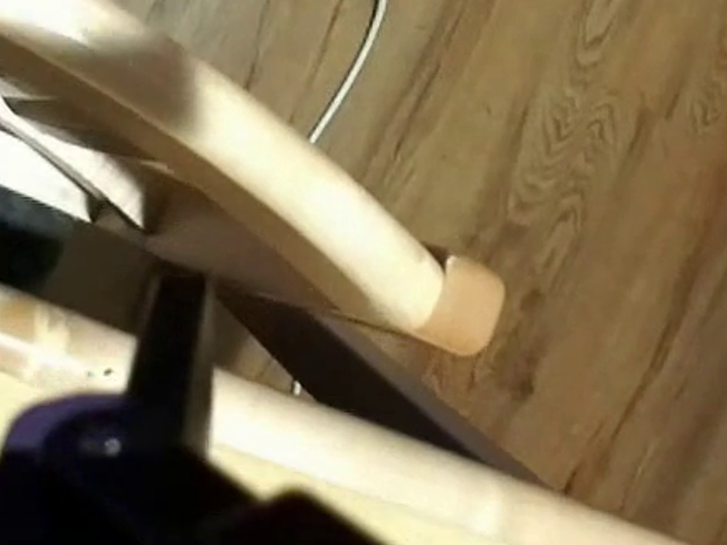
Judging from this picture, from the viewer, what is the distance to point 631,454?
164.4cm

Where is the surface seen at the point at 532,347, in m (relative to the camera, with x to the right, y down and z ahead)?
(0.209, 0.091, 1.536)

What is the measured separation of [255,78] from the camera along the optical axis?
4.255 ft

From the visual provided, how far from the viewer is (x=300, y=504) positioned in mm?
100

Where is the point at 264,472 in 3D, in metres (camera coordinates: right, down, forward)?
(-0.043, 0.086, 0.529)

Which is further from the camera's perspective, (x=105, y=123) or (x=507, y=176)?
(x=507, y=176)

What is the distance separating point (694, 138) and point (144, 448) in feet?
4.99

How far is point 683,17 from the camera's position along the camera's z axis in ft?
4.94

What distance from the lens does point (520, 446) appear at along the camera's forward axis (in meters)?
1.57

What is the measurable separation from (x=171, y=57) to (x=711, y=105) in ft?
4.29

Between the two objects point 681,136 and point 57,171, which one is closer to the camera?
point 57,171

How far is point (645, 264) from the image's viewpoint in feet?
5.17

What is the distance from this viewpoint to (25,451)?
0.12 m

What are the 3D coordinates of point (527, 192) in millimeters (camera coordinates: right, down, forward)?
(197, -97, 1475)

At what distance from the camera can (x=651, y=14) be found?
1.49 m

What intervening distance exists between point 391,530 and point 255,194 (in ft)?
0.76

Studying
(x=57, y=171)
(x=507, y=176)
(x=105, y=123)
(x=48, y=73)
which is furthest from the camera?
(x=507, y=176)

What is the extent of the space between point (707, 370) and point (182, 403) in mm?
1610

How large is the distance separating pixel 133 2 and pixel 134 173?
57.8 cm

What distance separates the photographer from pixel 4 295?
47.5 cm

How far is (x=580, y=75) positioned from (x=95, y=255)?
0.86 m

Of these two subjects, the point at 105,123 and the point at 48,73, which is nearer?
the point at 48,73

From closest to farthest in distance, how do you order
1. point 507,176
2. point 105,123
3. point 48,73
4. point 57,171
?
point 48,73 < point 105,123 < point 57,171 < point 507,176
